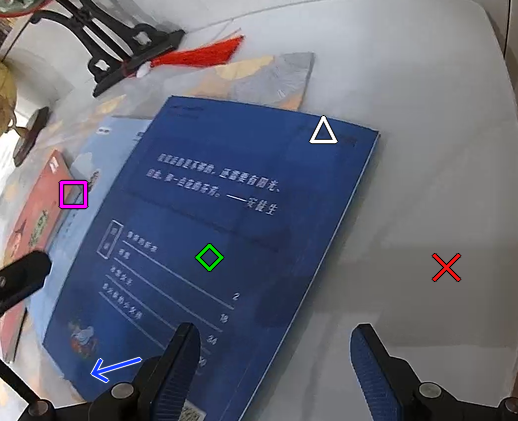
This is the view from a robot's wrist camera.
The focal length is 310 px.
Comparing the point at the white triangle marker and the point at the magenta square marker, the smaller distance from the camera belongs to the point at the white triangle marker.
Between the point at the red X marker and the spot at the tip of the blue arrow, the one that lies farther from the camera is the spot at the tip of the blue arrow.
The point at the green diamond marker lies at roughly 16.6 cm from the camera.
